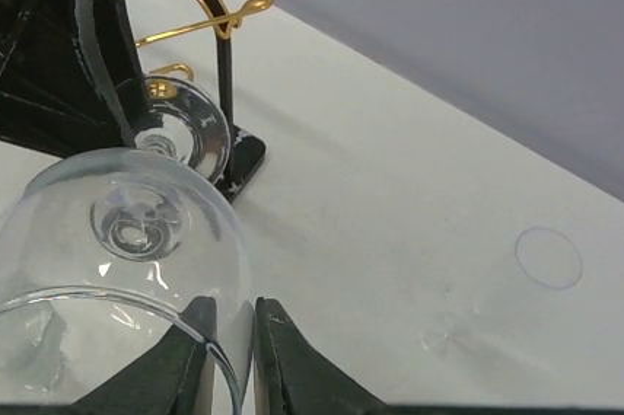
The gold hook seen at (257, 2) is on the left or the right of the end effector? right
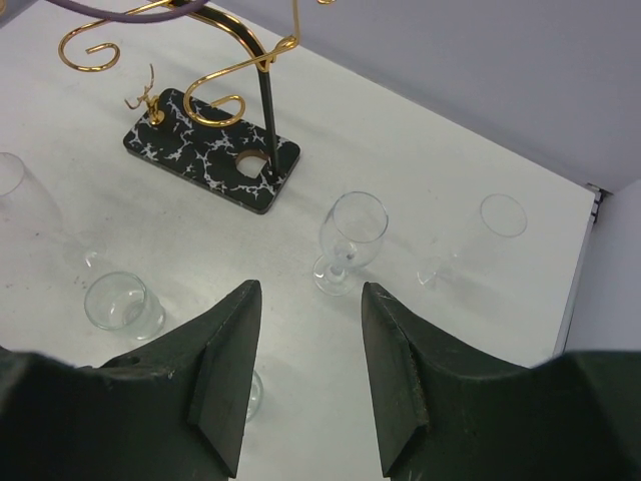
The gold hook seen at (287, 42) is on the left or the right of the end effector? left
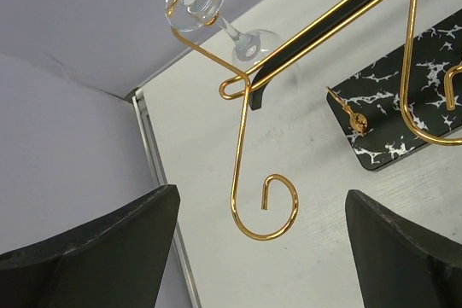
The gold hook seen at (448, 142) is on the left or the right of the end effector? right
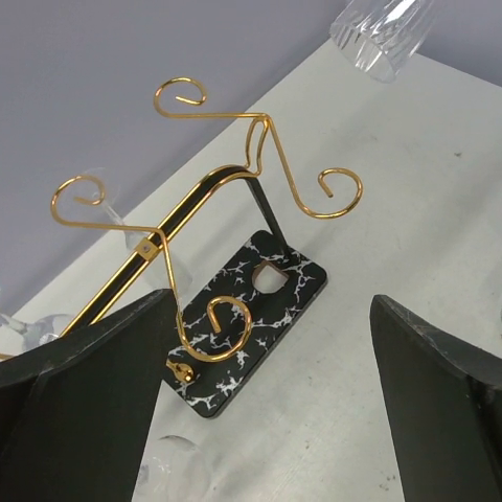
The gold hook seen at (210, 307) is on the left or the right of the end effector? left
